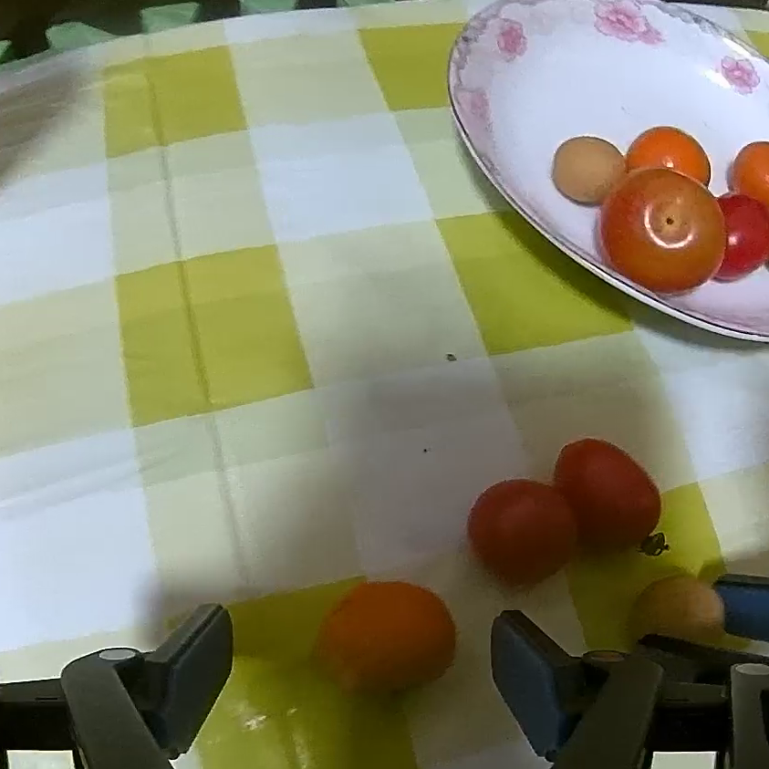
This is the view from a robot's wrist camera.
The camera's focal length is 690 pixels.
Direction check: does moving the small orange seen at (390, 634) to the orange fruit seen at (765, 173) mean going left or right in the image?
right
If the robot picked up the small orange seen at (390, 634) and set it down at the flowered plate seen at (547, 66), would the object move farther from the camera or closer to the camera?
farther
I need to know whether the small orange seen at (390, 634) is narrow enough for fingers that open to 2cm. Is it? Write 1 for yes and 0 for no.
0
